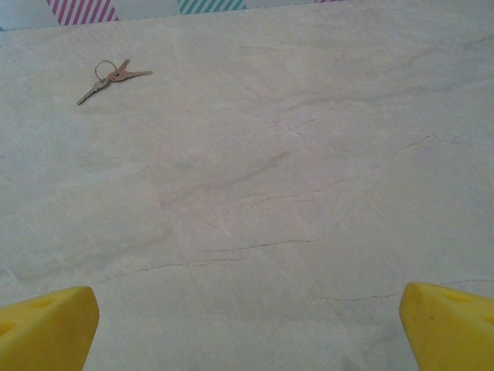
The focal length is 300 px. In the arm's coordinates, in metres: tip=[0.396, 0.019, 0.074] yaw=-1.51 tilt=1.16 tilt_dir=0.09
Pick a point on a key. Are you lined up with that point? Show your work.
Key: at (113, 76)
Spot straight below the gripper: (258, 347)
Error right in the image ≈ -0.135 m
Error up in the image ≈ 0.243 m
Image right, in the arm's axes = (cos(yaw), sin(yaw)) = (cos(-1.51), sin(-1.51)) = (0.061, -0.998)
Image up, in the arm's axes = (-sin(yaw), cos(yaw)) = (0.998, 0.061)
Move = error right × image right + error up × image up = -0.135 × (0.061, -0.998) + 0.243 × (0.998, 0.061) = (0.234, 0.150) m
New position = tip + move = (0.396, 0.019) + (0.234, 0.150) = (0.630, 0.169) m
Distance to move = √(0.234² + 0.150²) = 0.278 m
Lined up (within 0.02 m)? 0.278 ≥ 0.02, so no
